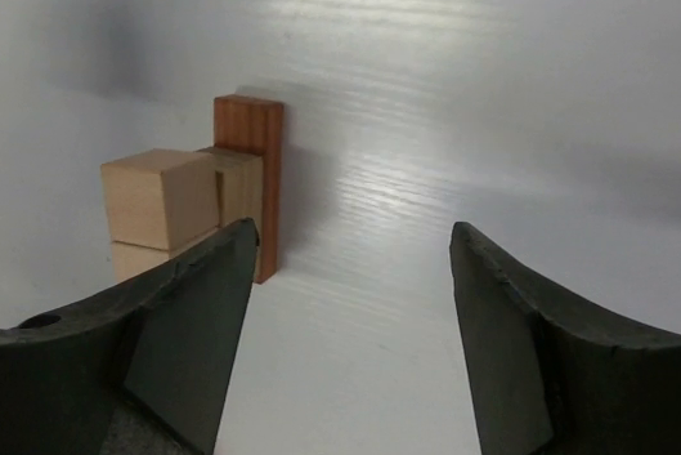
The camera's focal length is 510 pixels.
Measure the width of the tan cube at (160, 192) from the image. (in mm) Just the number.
39
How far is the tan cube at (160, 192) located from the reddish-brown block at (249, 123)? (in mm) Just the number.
62
